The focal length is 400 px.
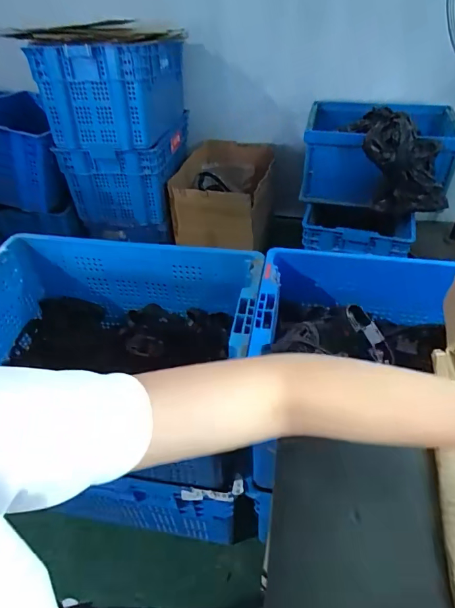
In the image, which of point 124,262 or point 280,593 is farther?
point 124,262

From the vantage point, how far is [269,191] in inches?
74.22

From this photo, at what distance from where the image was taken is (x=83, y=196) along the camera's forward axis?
153.4cm

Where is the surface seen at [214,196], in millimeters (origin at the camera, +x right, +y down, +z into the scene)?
(-46, -399, 1493)

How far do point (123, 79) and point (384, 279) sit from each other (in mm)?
984

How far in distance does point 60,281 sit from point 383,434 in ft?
2.843

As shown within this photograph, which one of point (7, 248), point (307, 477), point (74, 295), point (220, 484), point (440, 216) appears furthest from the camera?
point (440, 216)

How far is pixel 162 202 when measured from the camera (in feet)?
5.154

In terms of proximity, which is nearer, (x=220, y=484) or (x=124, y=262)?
(x=220, y=484)

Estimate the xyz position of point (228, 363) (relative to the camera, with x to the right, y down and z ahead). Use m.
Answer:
(0.001, 0.045, 0.305)

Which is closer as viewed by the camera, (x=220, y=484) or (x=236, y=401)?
(x=236, y=401)

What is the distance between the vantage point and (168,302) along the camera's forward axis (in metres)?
0.963

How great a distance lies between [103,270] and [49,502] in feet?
2.461

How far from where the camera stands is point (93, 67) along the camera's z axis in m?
1.208

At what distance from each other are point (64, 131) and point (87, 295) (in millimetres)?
684

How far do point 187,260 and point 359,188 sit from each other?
0.840 meters

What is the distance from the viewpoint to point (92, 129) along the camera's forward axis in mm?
1327

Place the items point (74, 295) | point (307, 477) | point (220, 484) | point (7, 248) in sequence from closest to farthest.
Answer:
point (307, 477) < point (220, 484) < point (7, 248) < point (74, 295)

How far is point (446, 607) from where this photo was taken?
0.885 feet

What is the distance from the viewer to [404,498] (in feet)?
1.039

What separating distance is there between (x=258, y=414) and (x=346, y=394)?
6.5 centimetres

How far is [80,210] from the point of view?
1575 millimetres

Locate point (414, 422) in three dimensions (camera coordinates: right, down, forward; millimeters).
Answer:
(130, 82, 277)
